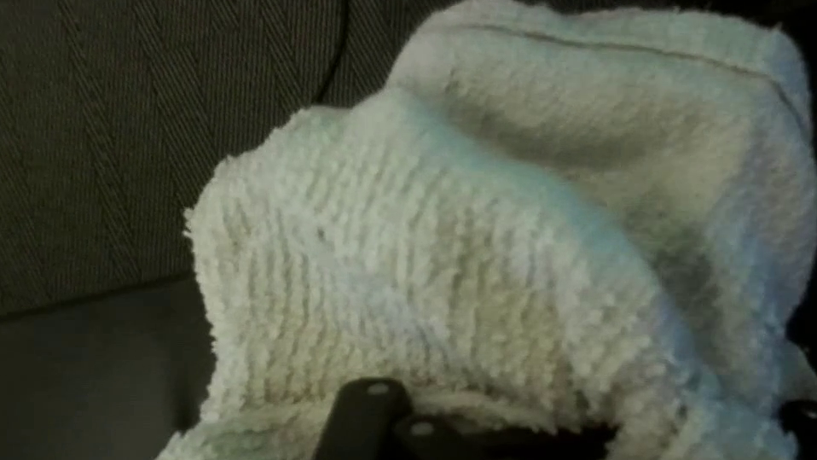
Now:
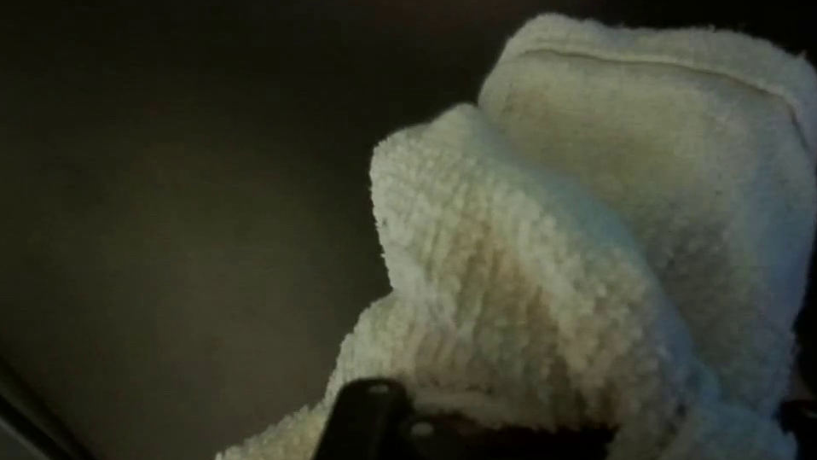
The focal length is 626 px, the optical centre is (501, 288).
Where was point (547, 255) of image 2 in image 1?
moved
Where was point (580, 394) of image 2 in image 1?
moved
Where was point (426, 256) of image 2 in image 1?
moved
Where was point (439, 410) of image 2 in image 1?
moved
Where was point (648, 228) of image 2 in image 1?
moved
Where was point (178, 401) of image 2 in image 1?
out of view
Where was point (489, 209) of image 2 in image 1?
moved
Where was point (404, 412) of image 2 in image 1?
on the gripper
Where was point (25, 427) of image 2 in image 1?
out of view
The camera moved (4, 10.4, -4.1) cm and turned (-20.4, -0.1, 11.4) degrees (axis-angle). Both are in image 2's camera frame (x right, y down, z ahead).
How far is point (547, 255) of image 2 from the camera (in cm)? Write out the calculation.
Same point in image 1: it moved, so can't triangulate
Estimated depth ≈ 11.5 cm
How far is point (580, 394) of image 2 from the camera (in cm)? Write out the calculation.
Same point in image 1: it moved, so can't triangulate
Estimated depth ≈ 11.6 cm
